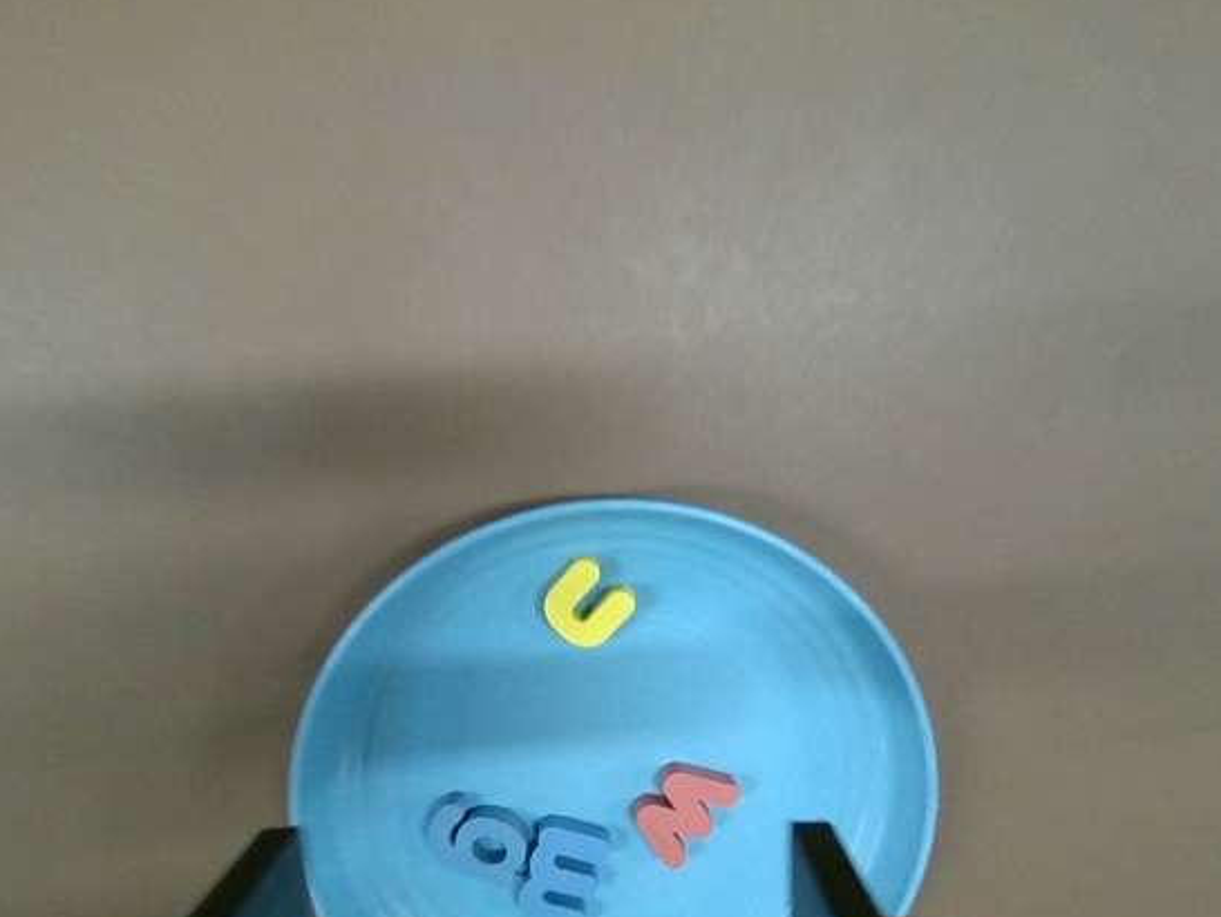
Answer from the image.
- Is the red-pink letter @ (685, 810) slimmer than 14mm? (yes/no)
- No.
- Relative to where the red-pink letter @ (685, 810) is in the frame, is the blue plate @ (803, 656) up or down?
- Up.
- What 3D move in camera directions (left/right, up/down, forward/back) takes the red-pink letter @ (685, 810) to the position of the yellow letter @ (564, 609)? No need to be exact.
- Left by 38mm / up by 66mm / back by 16mm.
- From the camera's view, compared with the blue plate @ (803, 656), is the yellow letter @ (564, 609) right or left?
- Left.
